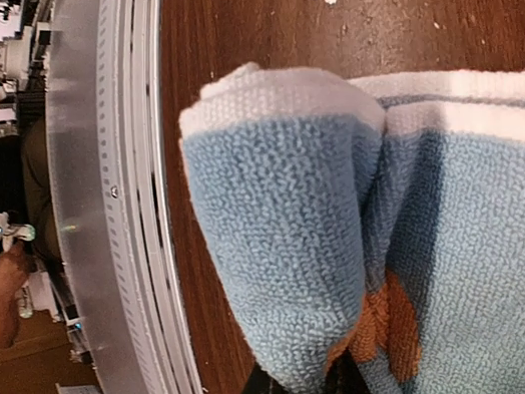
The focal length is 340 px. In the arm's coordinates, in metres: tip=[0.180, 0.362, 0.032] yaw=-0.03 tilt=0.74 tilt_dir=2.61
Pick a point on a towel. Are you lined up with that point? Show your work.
Towel: pixel (417, 223)
Spot straight below the gripper: (351, 319)
Gap right in the image ≈ 0.028 m
Gap up in the image ≈ 0.042 m
Image right, in the arm's axes = (cos(yaw), sin(yaw)) = (cos(-0.03), sin(-0.03)) = (1.000, -0.030)
Image up, in the arm's axes = (-sin(yaw), cos(yaw)) = (0.030, 1.000)
Move = gap right × image right + gap up × image up = 0.028 × (1.000, -0.030) + 0.042 × (0.030, 1.000) = (0.029, 0.041) m
New position = tip + move = (0.180, 0.362) + (0.029, 0.041) = (0.209, 0.403) m
Distance to move = √(0.029² + 0.041²) = 0.050 m
Lined up (within 0.02 m)? 0.050 ≥ 0.02, so no
